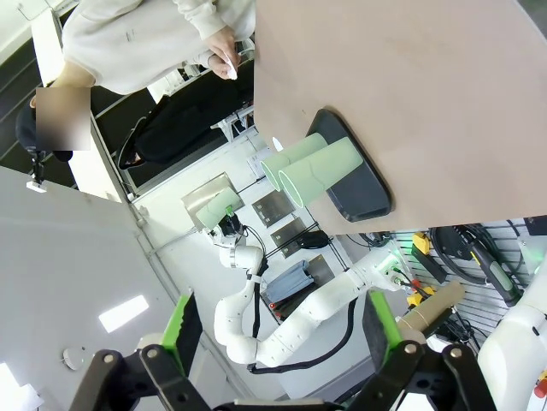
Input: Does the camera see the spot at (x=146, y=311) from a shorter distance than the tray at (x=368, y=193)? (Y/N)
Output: N
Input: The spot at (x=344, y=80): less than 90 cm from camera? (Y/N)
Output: Y
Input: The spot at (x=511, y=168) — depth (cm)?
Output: 27.3 cm from the camera.
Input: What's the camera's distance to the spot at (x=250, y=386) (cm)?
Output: Somewhere near 408.8 cm.
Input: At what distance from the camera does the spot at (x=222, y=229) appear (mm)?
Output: Looks like 1207 mm.
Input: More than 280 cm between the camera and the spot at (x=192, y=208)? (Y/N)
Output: Y
